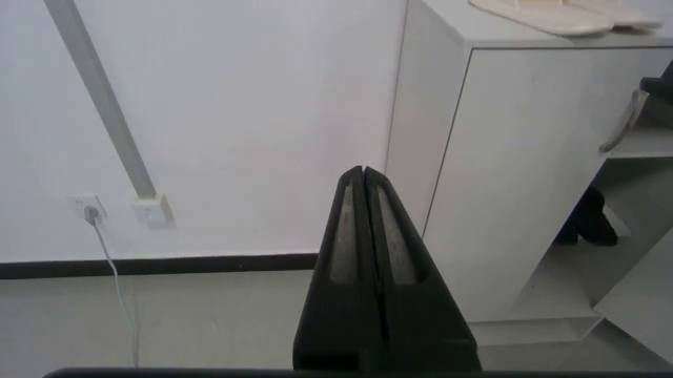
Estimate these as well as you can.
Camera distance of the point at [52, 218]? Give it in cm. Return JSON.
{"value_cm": 75.2}
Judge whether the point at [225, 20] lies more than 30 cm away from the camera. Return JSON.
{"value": true}
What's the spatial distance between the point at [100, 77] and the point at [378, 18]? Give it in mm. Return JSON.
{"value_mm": 468}
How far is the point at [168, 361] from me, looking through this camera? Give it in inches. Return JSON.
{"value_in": 29.6}
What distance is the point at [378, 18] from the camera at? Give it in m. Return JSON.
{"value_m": 0.550}
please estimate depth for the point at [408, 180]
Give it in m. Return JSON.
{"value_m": 0.560}
